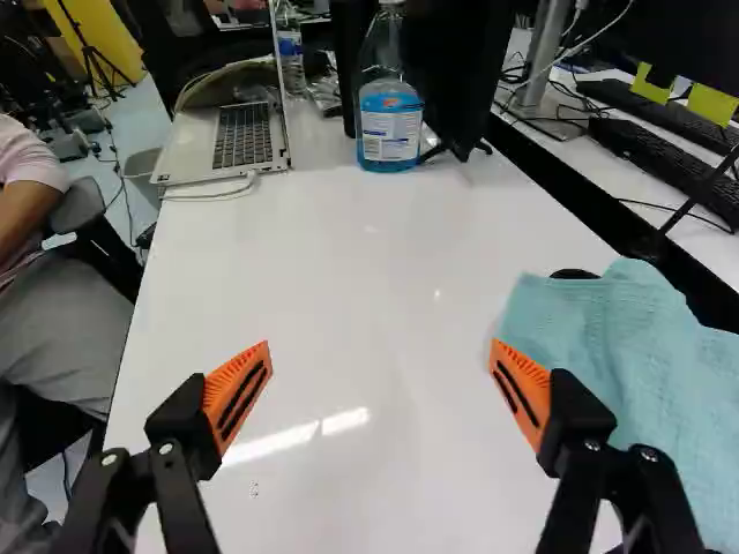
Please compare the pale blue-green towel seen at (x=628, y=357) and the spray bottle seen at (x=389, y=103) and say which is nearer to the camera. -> Between the pale blue-green towel seen at (x=628, y=357) and the spray bottle seen at (x=389, y=103), the one that comes first in depth is the pale blue-green towel.
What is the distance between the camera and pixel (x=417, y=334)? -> Looking through the camera, pixel (x=417, y=334) is about 28.4 cm away.
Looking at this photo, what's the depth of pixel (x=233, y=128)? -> Along the camera's viewing axis, pixel (x=233, y=128) is 54.7 cm out.
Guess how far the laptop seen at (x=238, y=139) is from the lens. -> The picture puts the laptop seen at (x=238, y=139) at a depth of 52.2 cm.
